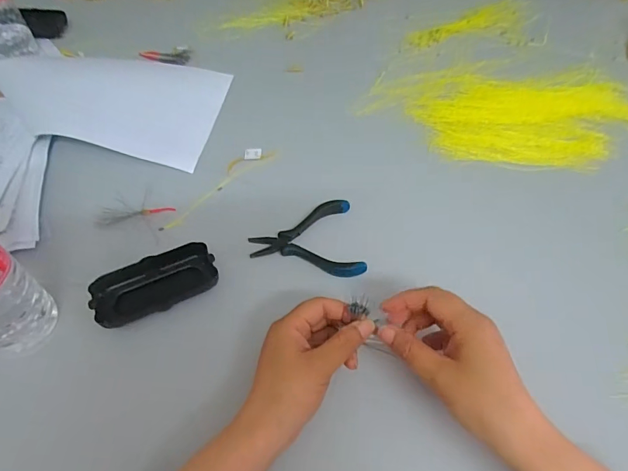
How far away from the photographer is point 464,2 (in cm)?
76.8

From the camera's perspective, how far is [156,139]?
1.663 feet

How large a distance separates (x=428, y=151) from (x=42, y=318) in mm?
460

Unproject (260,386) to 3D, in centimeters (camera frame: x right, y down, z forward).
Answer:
(-3.9, 10.8, 28.6)

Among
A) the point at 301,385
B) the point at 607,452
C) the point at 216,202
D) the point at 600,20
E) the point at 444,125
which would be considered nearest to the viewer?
the point at 301,385

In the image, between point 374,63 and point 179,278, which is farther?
point 374,63

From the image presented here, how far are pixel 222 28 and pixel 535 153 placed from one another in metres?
0.519

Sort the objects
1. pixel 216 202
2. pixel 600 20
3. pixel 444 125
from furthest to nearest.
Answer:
1. pixel 600 20
2. pixel 444 125
3. pixel 216 202

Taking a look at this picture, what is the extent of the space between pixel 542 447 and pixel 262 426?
0.564 ft

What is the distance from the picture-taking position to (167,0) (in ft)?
2.354

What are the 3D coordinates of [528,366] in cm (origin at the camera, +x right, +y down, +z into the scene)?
(21.5, 13.2, 41.3)

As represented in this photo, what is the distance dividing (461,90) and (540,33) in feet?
0.755

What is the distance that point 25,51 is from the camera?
600 mm

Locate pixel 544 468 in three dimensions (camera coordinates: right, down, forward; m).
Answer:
(0.135, 0.137, 0.243)

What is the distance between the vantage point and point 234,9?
0.705 meters

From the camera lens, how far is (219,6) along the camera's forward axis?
27.99 inches

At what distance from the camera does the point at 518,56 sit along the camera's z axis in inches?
25.48

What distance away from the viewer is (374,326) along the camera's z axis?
0.317 metres

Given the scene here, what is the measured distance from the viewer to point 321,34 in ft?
2.193

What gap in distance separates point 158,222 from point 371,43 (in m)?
0.457

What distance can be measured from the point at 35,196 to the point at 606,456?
606 millimetres

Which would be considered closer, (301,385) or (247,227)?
(301,385)

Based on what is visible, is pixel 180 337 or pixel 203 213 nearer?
pixel 180 337
